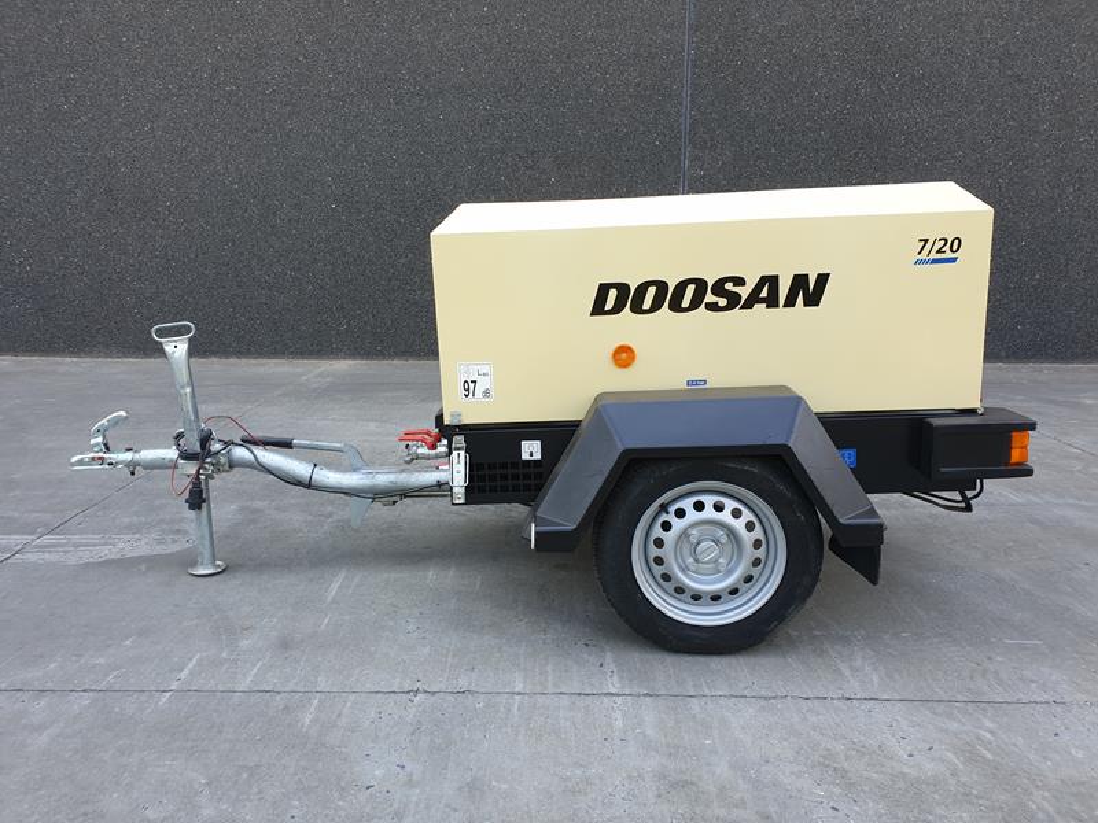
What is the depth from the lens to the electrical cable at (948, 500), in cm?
209.1
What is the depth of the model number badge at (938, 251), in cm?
196.9
